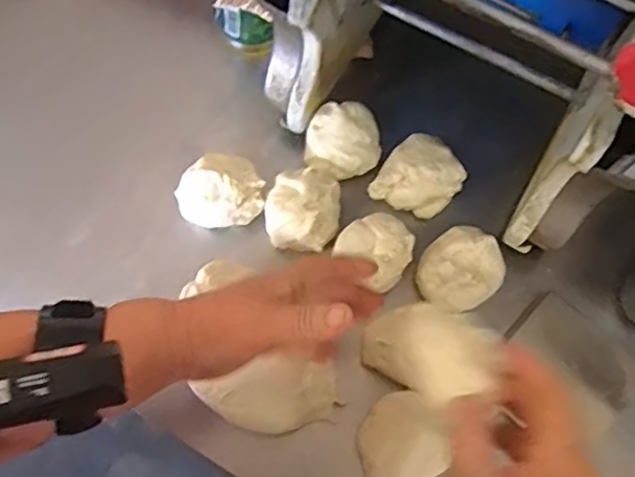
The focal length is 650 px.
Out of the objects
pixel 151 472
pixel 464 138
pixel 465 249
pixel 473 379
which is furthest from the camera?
pixel 151 472

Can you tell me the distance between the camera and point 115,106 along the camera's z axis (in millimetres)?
633

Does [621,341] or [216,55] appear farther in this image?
[216,55]

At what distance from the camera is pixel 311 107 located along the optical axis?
1.880 ft

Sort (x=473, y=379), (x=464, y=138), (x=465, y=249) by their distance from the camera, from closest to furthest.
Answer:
(x=473, y=379) < (x=465, y=249) < (x=464, y=138)

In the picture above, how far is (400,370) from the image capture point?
0.51 meters

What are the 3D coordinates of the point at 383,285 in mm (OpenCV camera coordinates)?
(55, 38, 538)

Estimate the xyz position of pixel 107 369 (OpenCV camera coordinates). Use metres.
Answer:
(-0.105, 0.065, 0.325)

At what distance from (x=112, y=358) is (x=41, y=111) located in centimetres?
38.9

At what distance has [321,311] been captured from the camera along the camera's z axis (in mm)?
373

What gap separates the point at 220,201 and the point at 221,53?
176mm

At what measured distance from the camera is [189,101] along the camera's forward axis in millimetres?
624

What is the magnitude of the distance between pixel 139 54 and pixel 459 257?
0.37m

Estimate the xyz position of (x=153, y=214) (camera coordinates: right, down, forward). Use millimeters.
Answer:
(-148, -21, 587)

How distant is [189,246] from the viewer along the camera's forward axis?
0.57 m

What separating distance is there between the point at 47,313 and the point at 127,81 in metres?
0.34

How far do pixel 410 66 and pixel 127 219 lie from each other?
30.4 centimetres

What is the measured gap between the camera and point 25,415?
0.32 meters

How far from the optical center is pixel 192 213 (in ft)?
1.83

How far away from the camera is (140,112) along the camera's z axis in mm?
628

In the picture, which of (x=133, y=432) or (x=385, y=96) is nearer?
(x=385, y=96)

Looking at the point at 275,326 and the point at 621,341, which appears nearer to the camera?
the point at 275,326

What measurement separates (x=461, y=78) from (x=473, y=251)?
0.605 feet
